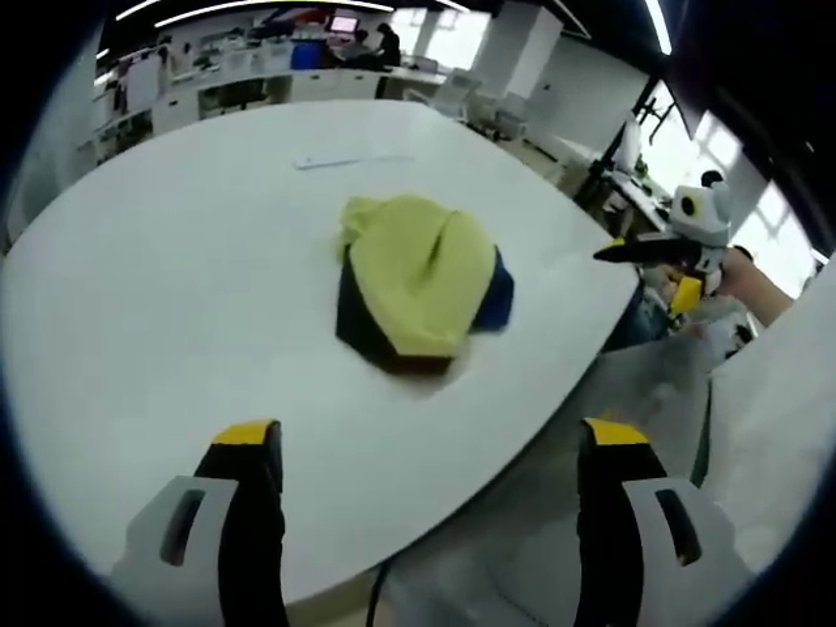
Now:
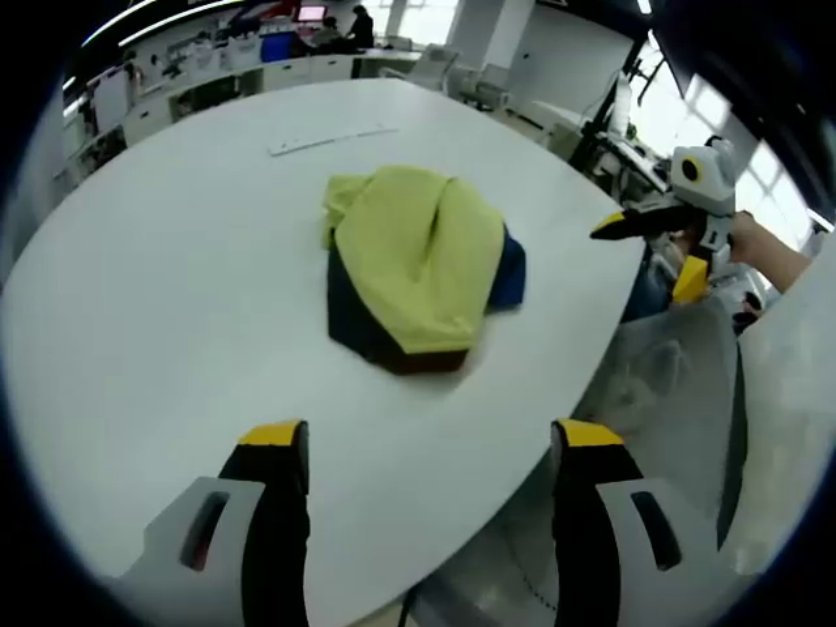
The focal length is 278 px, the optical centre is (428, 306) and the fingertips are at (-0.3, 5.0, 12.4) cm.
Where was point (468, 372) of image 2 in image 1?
[453, 378]
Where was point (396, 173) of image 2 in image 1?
[408, 201]
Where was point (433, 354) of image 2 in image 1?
[421, 357]
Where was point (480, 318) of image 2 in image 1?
[465, 333]
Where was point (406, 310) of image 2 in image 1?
[404, 320]
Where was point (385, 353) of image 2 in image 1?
[382, 354]
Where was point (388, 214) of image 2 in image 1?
[397, 238]
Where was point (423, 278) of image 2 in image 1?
[421, 295]
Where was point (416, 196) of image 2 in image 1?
[422, 224]
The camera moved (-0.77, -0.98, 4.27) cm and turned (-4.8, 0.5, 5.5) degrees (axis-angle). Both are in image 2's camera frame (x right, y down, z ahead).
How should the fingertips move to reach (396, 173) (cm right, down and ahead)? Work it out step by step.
Same point in image 1: (408, 201)
Lens distortion: small
With the camera's turn undone = (408, 201) rotated by (4.8, -0.5, -5.5) degrees = (393, 176)
Shift in x = 393 - 396 = -3 px, too small to triangulate
Depth by eye ≈ 25.7 cm
Right of the camera ≈ -3.3 cm
Down from the camera ≈ -13.5 cm
Offset = (right, down, depth) - fingertips = (-3.3, -13.5, 25.7) - (-0.3, 5.0, 12.4) = (-3.0, -18.5, 13.3) cm
Between the fingers? no
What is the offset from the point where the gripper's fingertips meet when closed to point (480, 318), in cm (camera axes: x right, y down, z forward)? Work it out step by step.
Same point in image 1: (465, 333)
Lens distortion: small
With the camera's turn undone = (465, 333) rotated by (4.8, -0.5, -5.5) degrees = (464, 306)
Shift in x = 464 - 480 = -16 px
Pixels from centre = 464 - 428 = 36 px
Depth = (focal length × move right - pixels from centre × move ahead) / shift = (278 × (-0.77) - 36 × 4.27) / (-16) = (-214.06 - 153.72) / (-16) = -367.78 / (-16) = 23.0 cm
Right of the camera = (x - centre x) × depth / focal length = (480 - 428) × 23.0 / 278 = 4.3 cm
Down from the camera = (y - centre y) × depth / focal length = (318 - 306) × 23.0 / 278 = 1.0 cm
Offset = (right, down, depth) - fingertips = (4.3, 1.0, 23.0) - (-0.3, 5.0, 12.4) = (4.6, -4.0, 10.6) cm
Between the fingers? no
